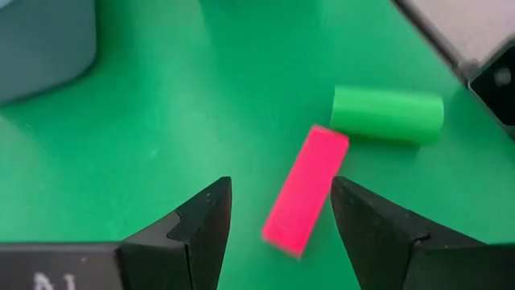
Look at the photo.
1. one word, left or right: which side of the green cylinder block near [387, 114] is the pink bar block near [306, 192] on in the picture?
Left
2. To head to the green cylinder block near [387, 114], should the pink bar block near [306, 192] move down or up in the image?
Up
